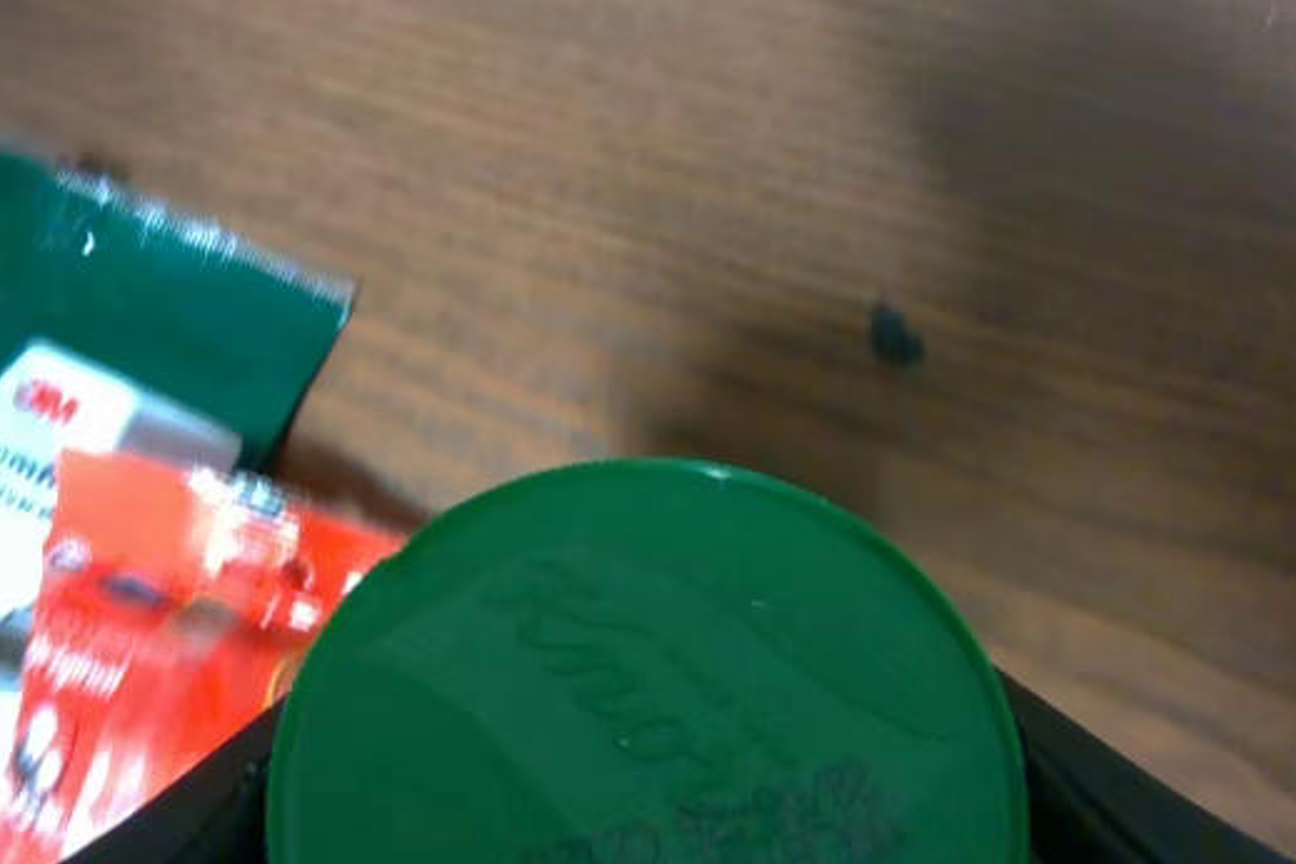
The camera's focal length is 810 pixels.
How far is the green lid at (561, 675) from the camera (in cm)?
6.6
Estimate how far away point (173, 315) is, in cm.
19.7
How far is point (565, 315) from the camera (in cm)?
19.3
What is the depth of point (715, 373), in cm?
18.8
